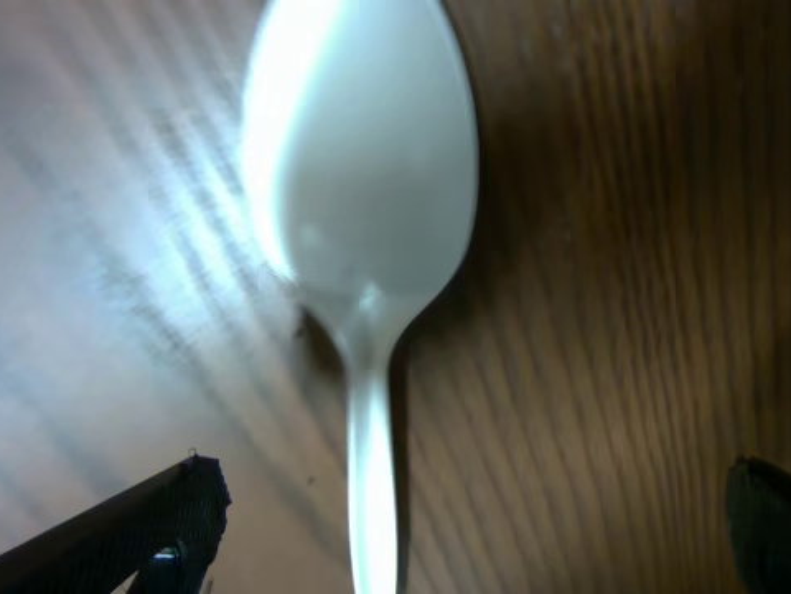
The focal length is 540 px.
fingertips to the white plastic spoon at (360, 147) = 6 centimetres
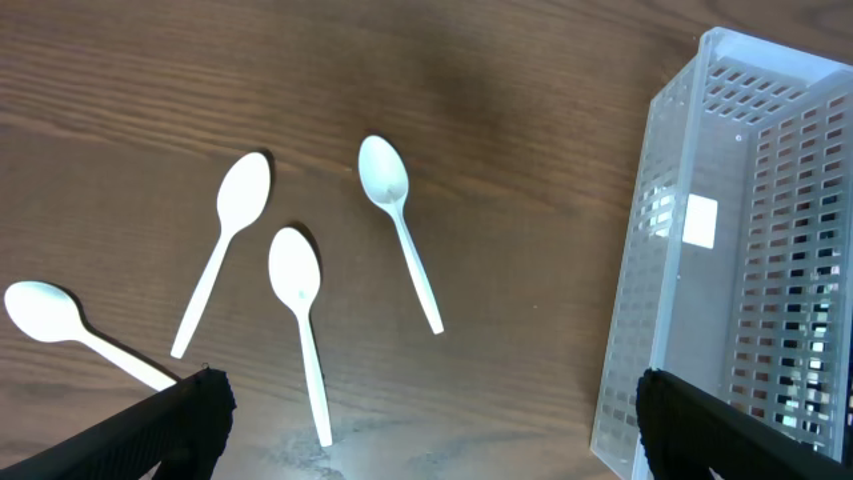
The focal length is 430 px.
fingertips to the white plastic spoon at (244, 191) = 30 centimetres
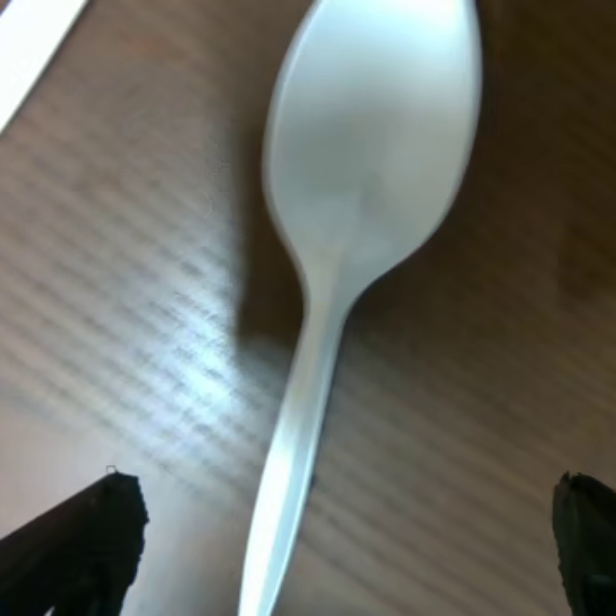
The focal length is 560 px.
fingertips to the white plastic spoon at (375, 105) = 8 centimetres
